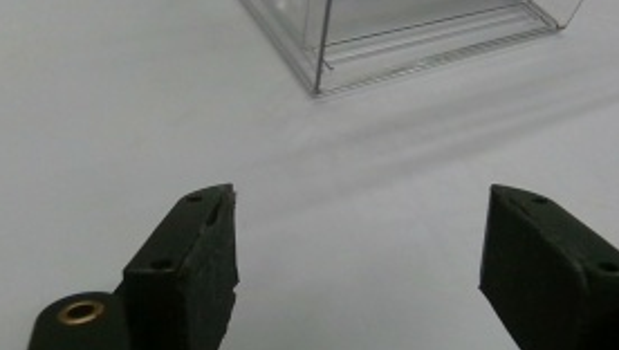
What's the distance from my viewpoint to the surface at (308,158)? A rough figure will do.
197 mm
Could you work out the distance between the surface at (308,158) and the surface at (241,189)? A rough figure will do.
31 mm
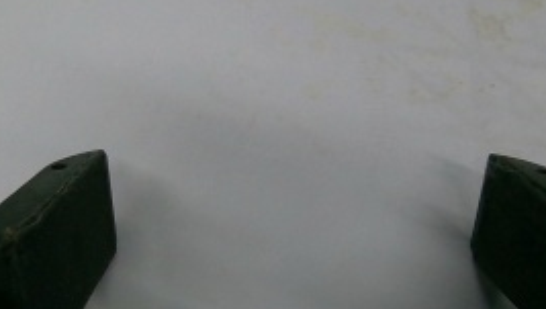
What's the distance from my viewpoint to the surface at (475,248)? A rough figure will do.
111 mm
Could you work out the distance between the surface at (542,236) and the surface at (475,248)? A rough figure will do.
32 mm
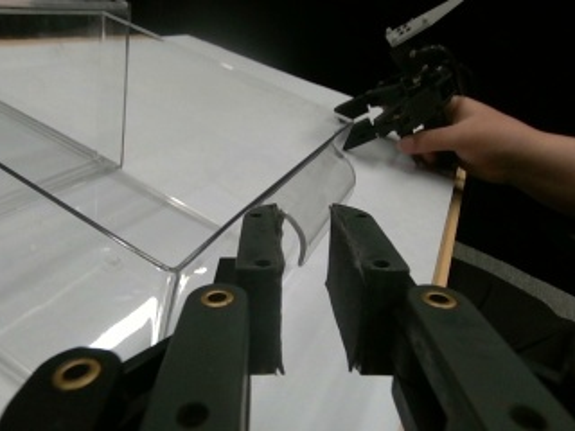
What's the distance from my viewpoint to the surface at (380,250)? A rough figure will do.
83 mm
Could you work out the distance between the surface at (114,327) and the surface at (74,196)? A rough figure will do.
113 mm
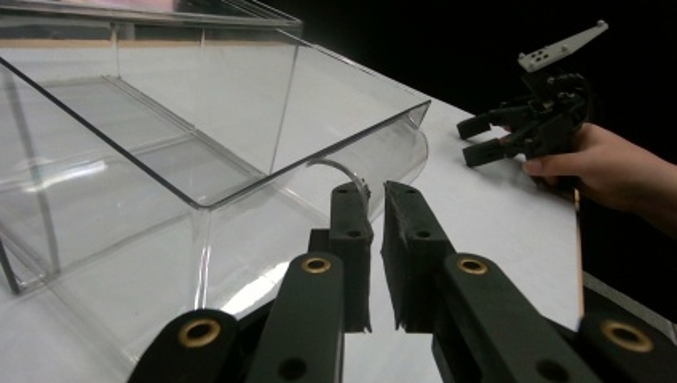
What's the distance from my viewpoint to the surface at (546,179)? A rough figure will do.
404 mm
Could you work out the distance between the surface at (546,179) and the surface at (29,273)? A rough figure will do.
461 mm
